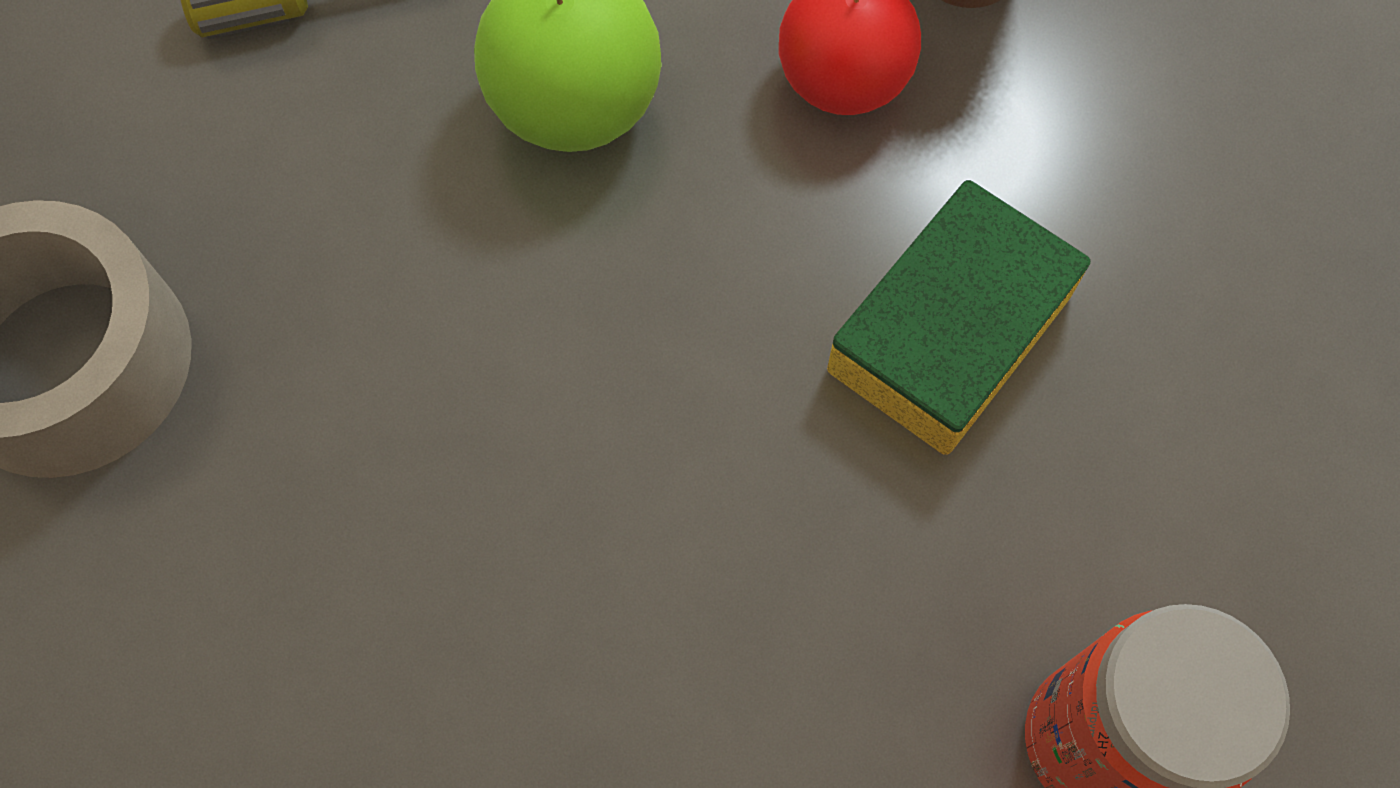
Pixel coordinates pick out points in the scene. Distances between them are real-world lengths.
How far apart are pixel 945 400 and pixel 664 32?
0.237m

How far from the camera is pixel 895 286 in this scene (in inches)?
21.88

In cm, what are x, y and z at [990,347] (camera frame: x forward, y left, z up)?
(54.5, -11.8, 1.9)

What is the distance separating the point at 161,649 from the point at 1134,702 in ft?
1.209

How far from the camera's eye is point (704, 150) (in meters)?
0.620

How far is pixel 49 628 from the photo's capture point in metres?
0.536

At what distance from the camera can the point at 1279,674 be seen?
0.418 metres

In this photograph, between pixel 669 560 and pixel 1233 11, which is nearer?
pixel 669 560

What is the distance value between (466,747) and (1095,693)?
23.8cm

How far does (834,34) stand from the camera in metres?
0.577

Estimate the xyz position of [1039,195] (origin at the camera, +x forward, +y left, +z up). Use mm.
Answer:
(610, -155, 90)

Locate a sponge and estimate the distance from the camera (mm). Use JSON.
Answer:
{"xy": [956, 315], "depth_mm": 551}

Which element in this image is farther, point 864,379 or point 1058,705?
point 864,379

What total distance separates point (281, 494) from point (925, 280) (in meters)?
0.282

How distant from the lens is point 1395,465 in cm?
56.1

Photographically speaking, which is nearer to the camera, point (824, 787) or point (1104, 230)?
point (824, 787)

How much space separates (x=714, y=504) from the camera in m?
0.555

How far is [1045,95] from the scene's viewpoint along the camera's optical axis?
63.1 centimetres
